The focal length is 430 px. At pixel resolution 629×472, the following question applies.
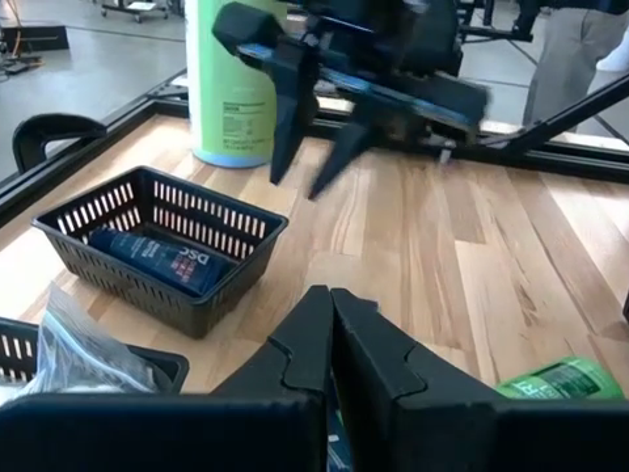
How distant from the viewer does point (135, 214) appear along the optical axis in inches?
14.40

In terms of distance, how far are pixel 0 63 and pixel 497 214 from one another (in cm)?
424.7

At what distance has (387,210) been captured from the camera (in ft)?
1.505

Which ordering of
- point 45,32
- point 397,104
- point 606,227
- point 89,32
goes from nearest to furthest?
point 397,104
point 606,227
point 45,32
point 89,32

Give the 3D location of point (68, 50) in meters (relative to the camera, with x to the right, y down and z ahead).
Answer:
(-2.383, -1.798, 3.962)

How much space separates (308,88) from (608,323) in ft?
0.977

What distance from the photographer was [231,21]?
0.903ft

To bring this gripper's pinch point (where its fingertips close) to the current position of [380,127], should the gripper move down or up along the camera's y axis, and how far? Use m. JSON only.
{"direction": "up", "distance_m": 0.090}

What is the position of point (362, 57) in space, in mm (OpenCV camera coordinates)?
(29, -109, 262)

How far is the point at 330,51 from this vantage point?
26.9 centimetres

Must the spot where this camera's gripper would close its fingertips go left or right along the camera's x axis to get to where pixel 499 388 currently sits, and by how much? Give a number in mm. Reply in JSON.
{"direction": "right", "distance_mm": 107}

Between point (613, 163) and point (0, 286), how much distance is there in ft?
2.314

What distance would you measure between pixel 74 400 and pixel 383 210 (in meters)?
0.436

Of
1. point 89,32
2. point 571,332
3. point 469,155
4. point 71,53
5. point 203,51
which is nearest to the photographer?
point 571,332

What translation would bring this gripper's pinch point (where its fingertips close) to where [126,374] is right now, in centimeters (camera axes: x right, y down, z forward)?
(-9.0, 4.3, 7.8)

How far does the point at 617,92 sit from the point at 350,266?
0.409 metres

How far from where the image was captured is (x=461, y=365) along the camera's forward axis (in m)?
0.297

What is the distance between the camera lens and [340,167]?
0.898 feet

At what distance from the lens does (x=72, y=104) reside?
2894 millimetres

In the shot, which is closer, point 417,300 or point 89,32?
point 417,300

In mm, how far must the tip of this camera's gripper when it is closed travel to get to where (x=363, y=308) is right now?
21

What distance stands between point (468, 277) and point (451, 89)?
0.189m

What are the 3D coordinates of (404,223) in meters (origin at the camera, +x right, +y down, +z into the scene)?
(0.091, -0.013, 0.440)

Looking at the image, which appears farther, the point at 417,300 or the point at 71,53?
the point at 71,53

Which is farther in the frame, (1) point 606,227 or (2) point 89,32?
(2) point 89,32

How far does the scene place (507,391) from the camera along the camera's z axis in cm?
25.4

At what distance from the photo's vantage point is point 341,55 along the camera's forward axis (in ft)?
0.876
